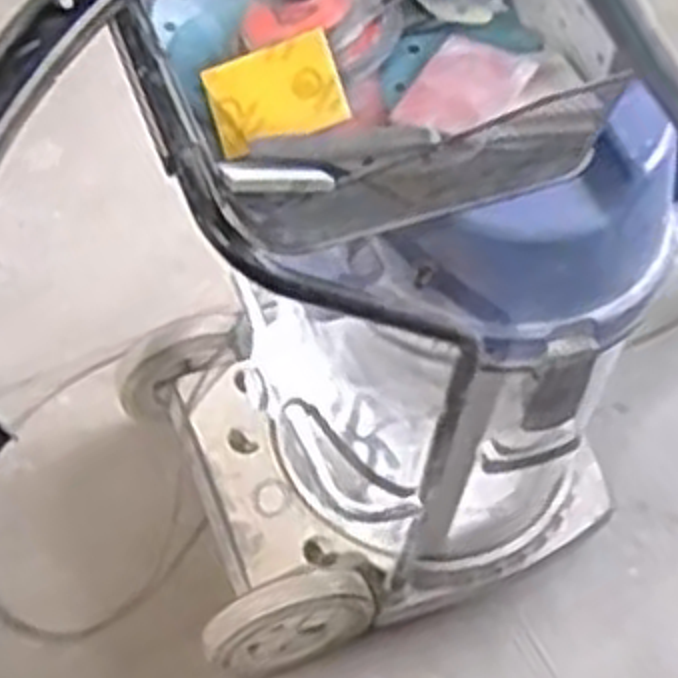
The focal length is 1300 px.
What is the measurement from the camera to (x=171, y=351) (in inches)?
60.62

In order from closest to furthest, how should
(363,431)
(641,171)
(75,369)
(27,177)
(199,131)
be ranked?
1. (199,131)
2. (641,171)
3. (363,431)
4. (75,369)
5. (27,177)

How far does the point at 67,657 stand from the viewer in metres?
1.483

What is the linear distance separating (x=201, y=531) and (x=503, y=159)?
28.93 inches

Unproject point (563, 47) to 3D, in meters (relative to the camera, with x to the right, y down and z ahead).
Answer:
(0.176, -0.231, 1.041)

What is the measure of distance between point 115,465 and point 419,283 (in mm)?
610

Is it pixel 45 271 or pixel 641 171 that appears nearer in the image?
pixel 641 171

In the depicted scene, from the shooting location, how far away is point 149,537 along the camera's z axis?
5.061 feet

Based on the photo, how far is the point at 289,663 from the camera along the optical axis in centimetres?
147.2

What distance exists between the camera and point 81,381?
1659mm

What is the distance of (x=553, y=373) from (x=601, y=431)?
56.4 cm

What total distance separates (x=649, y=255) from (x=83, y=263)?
34.88 inches

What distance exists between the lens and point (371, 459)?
133.6 cm

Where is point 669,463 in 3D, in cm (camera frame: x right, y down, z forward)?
(41.3, 15.5, 168.3)

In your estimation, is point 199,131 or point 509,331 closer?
point 199,131

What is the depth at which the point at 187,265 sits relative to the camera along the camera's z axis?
176.6cm

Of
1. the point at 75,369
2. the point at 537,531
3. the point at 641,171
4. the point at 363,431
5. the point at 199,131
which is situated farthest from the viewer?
the point at 75,369

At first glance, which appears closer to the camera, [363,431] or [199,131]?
[199,131]

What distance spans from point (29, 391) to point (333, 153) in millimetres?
860

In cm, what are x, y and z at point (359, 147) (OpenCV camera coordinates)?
(1.4, -13.5, 91.4)

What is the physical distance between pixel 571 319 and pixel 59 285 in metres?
0.858

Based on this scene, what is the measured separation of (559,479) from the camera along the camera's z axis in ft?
4.992

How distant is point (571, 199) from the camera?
1098 mm
